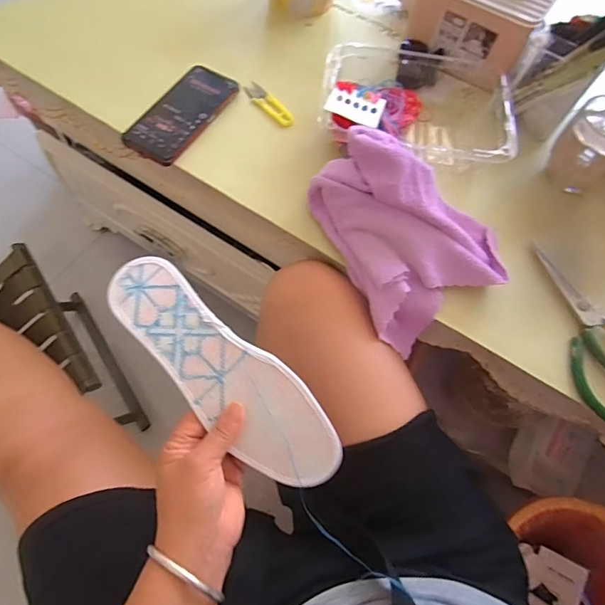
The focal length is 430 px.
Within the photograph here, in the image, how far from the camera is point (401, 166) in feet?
1.43

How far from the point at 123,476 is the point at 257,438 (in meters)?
0.22

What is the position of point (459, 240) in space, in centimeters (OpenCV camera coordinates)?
(16.4, -6.6, 45.5)

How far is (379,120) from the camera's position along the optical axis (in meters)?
0.51

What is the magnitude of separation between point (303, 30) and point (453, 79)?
238mm

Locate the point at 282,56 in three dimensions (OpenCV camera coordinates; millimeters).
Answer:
(-32, -373, 634)

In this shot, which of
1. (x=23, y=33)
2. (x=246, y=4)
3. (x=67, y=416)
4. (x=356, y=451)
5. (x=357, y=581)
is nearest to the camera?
(x=357, y=581)

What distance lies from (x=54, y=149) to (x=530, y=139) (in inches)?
30.09

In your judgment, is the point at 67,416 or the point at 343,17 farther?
the point at 343,17

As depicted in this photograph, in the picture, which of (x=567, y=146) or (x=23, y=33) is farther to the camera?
(x=23, y=33)

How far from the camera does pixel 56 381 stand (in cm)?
57.1

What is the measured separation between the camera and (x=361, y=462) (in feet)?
1.36

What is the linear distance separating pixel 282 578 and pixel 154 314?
259mm

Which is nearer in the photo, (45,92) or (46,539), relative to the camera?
(46,539)

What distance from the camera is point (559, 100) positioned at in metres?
0.52

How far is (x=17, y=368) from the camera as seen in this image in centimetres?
56.1

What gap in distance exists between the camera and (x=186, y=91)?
1.805 ft

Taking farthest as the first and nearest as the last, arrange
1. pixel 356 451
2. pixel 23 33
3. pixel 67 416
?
pixel 23 33 → pixel 67 416 → pixel 356 451

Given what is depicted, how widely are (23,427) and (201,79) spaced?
1.608 ft

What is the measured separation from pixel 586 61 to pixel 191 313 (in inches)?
19.94

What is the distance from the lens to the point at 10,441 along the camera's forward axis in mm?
486

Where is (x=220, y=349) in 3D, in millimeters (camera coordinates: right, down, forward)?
(-71, 39, 367)

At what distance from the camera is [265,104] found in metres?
0.56
